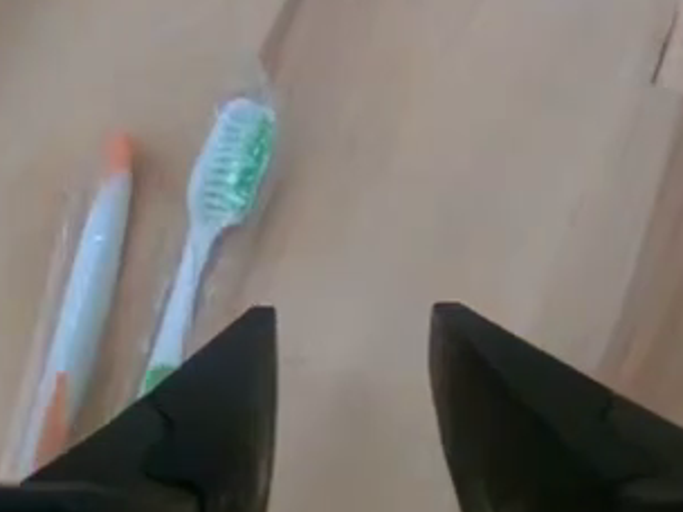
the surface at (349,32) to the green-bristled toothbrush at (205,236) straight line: 2.5 inches.
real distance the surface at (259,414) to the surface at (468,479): 1.2 inches.
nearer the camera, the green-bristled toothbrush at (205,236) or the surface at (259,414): The surface at (259,414).
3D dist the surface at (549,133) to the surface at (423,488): 3.4 inches.
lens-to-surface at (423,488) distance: 6.3 inches.
